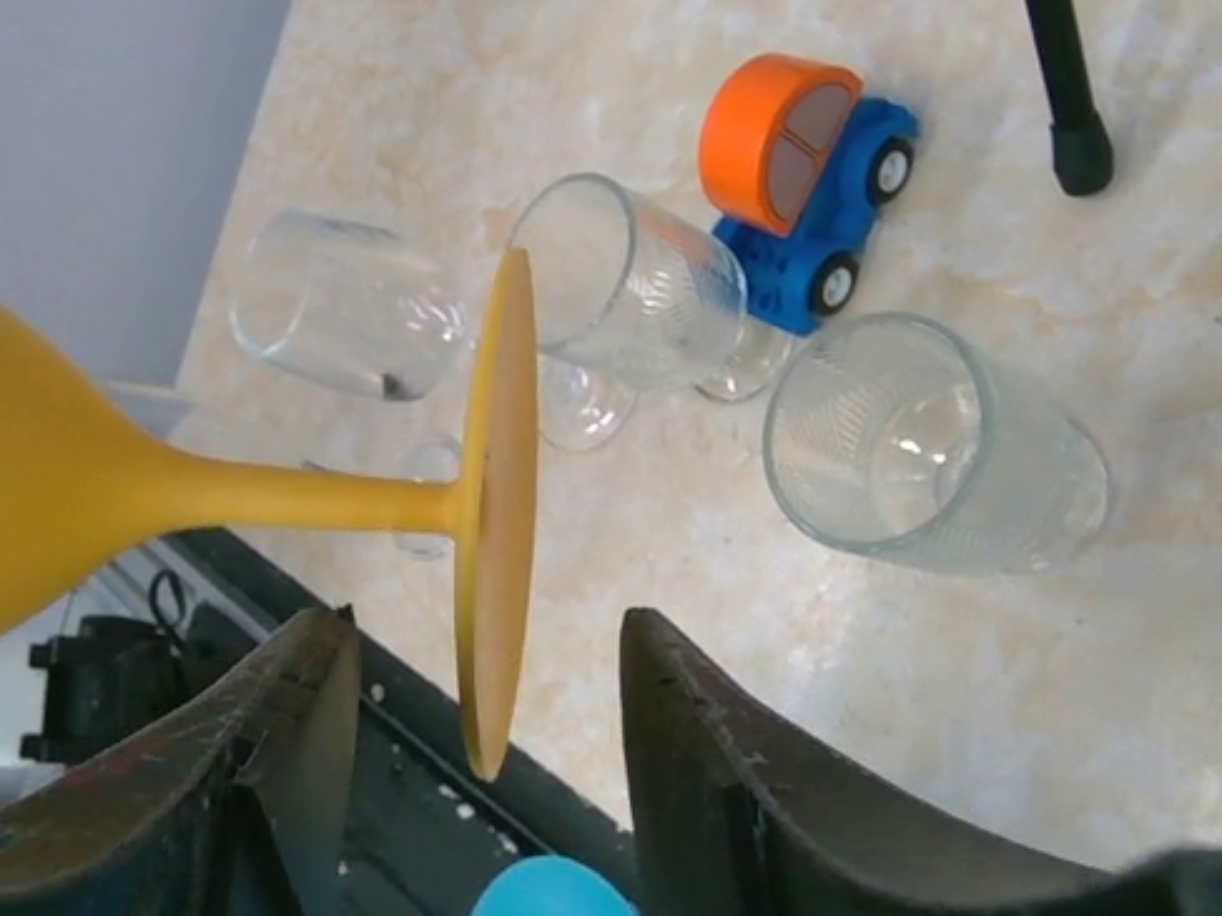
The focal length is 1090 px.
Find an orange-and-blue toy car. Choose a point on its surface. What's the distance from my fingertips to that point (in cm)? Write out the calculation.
Where the fingertips would meet: at (480, 627), depth ≈ 14.9 cm
Orange-and-blue toy car: at (809, 144), depth ≈ 40.2 cm
Ahead = object depth - fingertip depth = 40.2 - 14.9 = 25.3 cm
Right of the fingertips ≈ 11.5 cm
Down from the fingertips ≈ -14.4 cm
Distance = √(ahead² + right² + down²) = √(25.3² + 11.5² + (-14.4)²) = 31.3 cm
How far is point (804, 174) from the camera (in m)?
0.407
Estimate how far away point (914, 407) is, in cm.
29.4
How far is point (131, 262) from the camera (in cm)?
86.7
